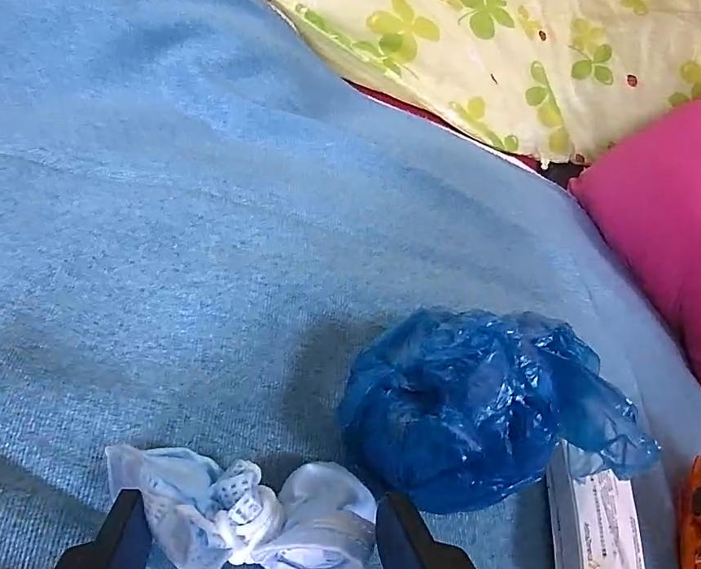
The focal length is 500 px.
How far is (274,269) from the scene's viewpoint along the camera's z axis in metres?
0.213

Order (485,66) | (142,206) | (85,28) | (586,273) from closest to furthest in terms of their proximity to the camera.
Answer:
(142,206), (85,28), (586,273), (485,66)

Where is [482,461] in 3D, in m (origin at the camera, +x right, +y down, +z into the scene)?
(0.037, 0.047, 0.128)

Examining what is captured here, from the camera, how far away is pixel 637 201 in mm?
496

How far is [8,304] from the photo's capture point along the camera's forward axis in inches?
5.55

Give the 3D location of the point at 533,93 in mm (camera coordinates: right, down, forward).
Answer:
(284, -295, 687)

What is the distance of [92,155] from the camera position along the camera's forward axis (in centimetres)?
22.3

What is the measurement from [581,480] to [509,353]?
7.9cm

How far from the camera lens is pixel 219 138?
0.948 feet

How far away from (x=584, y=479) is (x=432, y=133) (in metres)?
0.385

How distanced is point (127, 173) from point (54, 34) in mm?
158

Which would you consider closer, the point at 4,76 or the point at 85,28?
the point at 4,76

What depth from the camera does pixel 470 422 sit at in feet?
0.424

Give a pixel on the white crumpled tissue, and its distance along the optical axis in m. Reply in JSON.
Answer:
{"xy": [242, 523], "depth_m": 0.111}

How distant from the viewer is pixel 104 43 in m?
0.288

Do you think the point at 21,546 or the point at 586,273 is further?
the point at 586,273

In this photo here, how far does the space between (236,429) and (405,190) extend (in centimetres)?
22.6

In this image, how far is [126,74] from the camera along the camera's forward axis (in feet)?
0.963
